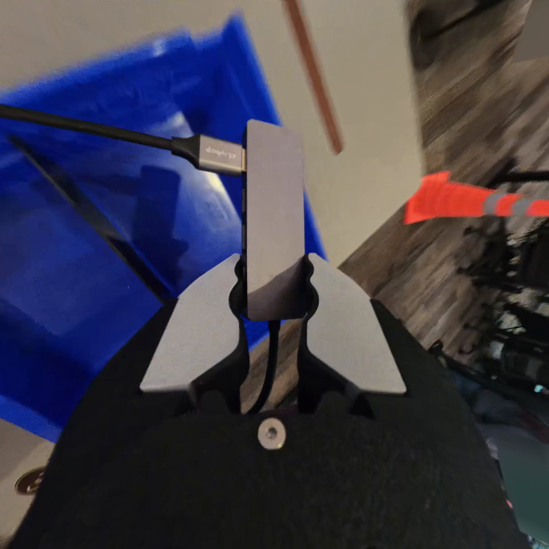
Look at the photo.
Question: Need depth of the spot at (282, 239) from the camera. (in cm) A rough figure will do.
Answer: 12

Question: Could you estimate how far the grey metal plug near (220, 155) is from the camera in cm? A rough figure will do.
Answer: 11

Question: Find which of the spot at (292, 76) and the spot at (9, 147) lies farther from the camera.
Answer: spot at (292, 76)

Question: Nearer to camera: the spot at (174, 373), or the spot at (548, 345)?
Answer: spot at (174, 373)

